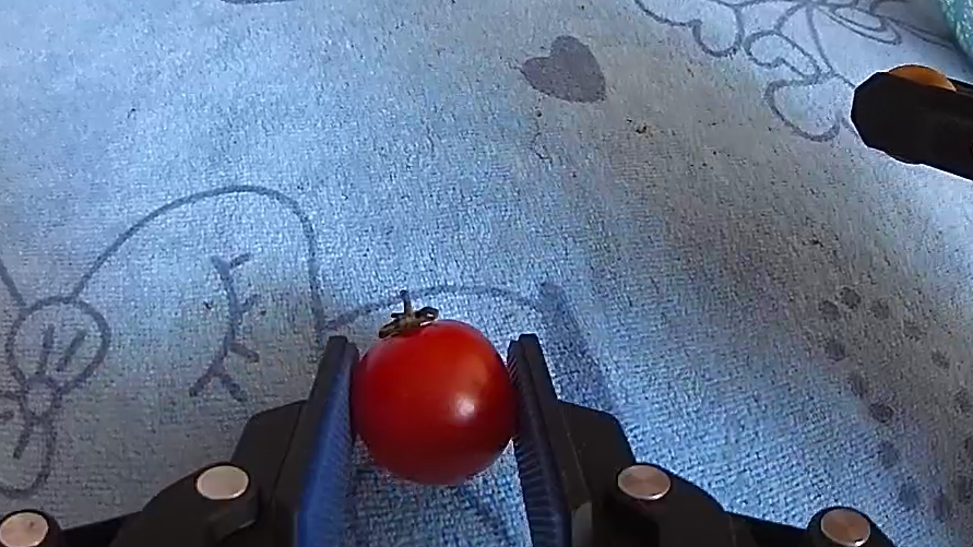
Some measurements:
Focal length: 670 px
### I need the width of the glossy red tomato. Report lengths in cm.
About 2.8 centimeters.

### Along the viewing direction, how far away is the glossy red tomato? Report lengths in cm.
10.3 centimeters.

